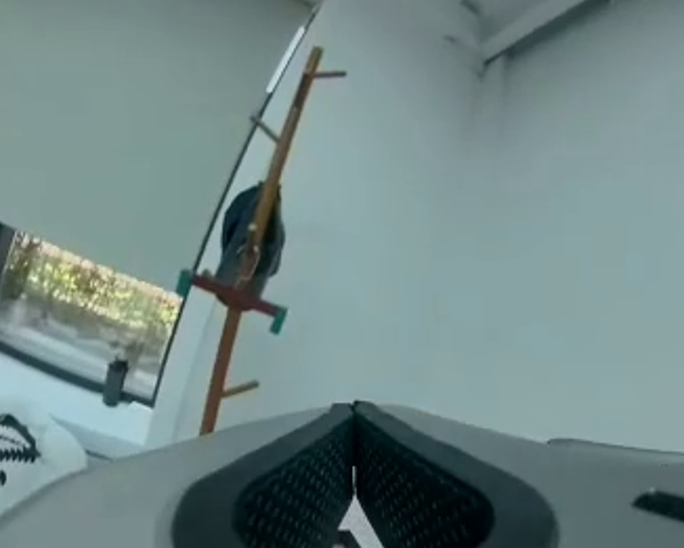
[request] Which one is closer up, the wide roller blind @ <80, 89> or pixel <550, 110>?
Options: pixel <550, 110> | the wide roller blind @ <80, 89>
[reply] the wide roller blind @ <80, 89>
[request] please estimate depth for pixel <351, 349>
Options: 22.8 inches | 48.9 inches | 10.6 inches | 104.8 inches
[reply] 48.9 inches
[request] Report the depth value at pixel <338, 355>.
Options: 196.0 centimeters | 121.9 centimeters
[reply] 121.9 centimeters
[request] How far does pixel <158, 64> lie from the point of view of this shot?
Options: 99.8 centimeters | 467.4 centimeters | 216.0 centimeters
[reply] 99.8 centimeters
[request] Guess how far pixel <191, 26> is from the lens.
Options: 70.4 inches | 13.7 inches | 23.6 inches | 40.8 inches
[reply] 40.8 inches
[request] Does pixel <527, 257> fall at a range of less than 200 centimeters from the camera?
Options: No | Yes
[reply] Yes
